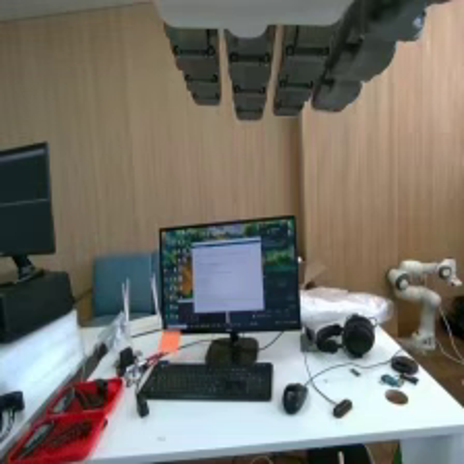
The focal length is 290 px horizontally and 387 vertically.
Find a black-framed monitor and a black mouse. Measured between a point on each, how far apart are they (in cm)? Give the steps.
Black-framed monitor: pixel (230, 274), depth ~ 110.5 cm
Black mouse: pixel (295, 398), depth ~ 82.4 cm
Difference across the image ~ 30.8 cm
Depth difference = 110.5 - 82.4 = 28.1 cm
Total distance = sqrt(difference across the image**2 + depth difference**2) = sqrt(30.8**2 + 28.1**2) = 41.7 cm
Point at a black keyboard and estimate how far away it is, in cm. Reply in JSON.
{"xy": [208, 382], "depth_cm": 96.2}
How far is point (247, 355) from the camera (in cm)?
108.5
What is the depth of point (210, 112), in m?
2.799
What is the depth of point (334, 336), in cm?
112.3
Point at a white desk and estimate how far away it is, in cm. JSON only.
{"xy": [208, 425], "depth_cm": 81.0}
